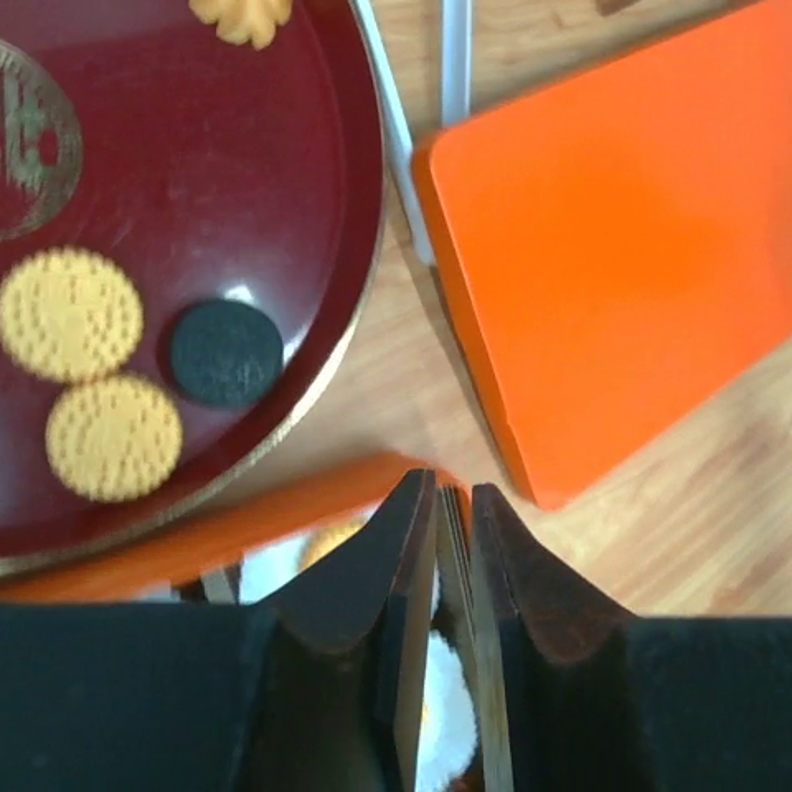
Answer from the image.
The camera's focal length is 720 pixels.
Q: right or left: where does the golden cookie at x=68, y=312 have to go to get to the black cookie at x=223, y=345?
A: right
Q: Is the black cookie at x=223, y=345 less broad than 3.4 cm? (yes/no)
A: no
